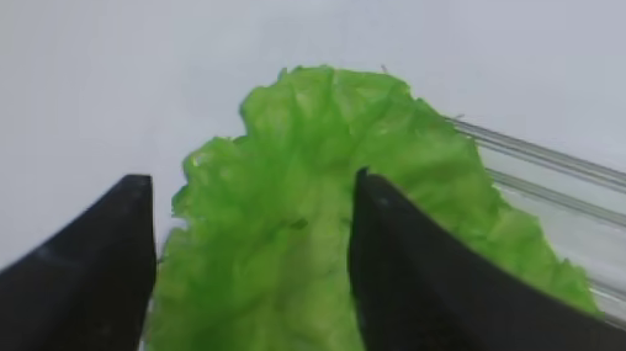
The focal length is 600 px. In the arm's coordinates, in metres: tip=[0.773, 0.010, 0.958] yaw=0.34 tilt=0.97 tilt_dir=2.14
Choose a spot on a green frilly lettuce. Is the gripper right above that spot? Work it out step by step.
Green frilly lettuce: at (254, 324)
Going straight down, the gripper lands at: (308, 281)
Gap right in the image ≈ -0.012 m
Gap up in the image ≈ -0.012 m
Image right, in the arm's axes = (cos(yaw), sin(yaw)) = (cos(0.34), sin(0.34)) = (0.943, 0.333)
Image up, in the arm's axes = (-sin(yaw), cos(yaw)) = (-0.333, 0.943)
Move = gap right * image right + gap up * image up = -0.012 * (0.943, 0.333) + (-0.012) * (-0.333, 0.943) = (-0.007, -0.015) m
Target = tip + move = (0.773, 0.010) + (-0.007, -0.015) = (0.766, -0.005) m
Length of the move = sqrt((-0.007)^2 + (-0.015)^2) = 0.017 m
Lined up (within 0.02 m)? 0.017 < 0.02, so yes
